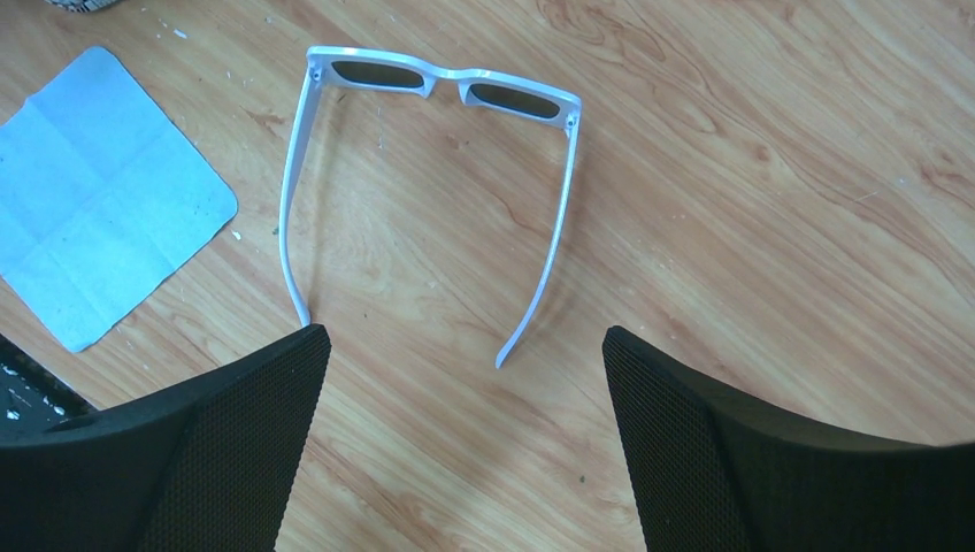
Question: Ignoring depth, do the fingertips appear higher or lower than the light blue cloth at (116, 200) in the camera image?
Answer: lower

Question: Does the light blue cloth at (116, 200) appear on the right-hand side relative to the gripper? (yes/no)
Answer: no

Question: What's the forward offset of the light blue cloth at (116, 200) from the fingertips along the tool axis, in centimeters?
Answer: 14

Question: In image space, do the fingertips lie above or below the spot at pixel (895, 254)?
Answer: below

